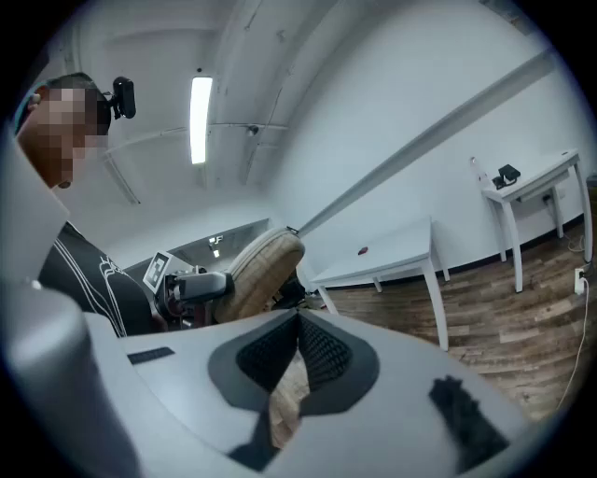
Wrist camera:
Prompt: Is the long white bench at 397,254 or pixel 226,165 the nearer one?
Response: the long white bench at 397,254

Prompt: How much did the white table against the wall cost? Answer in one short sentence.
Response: I can't tell from the photo what the table cost.

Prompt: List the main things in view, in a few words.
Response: Person, gripper, white tables, ceiling light, tan object, white cable

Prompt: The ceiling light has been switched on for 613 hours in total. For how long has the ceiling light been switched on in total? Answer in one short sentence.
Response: The ceiling light has been on for 613 hours in total.

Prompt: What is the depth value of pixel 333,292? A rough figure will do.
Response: 2.7 m

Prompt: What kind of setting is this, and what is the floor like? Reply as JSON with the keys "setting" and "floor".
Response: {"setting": "indoor room with white walls", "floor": "wood planks"}

